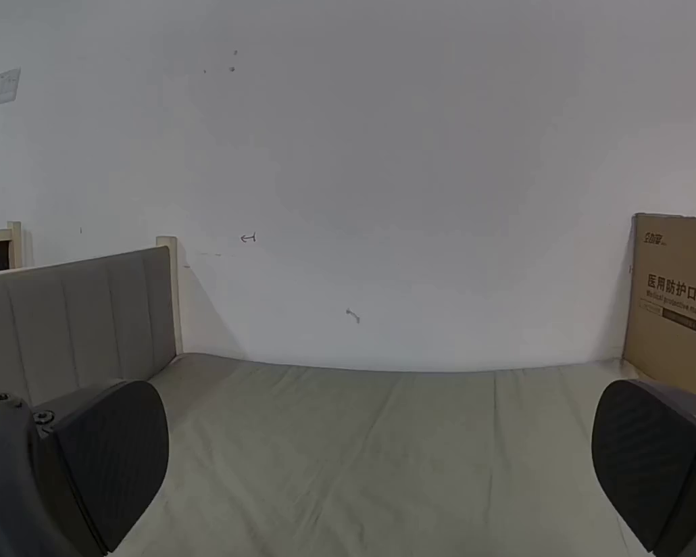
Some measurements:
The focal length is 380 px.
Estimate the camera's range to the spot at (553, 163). 103.2 centimeters.
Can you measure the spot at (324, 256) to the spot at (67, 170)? 110.6 centimeters.
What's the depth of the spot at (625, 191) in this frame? 101.5 centimeters.
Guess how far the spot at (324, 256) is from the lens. 117.1 centimeters.
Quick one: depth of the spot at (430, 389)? 105.2 centimeters.
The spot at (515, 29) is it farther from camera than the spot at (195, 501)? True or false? True.
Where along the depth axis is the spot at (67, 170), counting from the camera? 123.8 centimeters.
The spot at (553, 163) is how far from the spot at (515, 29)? 45.9 centimeters.
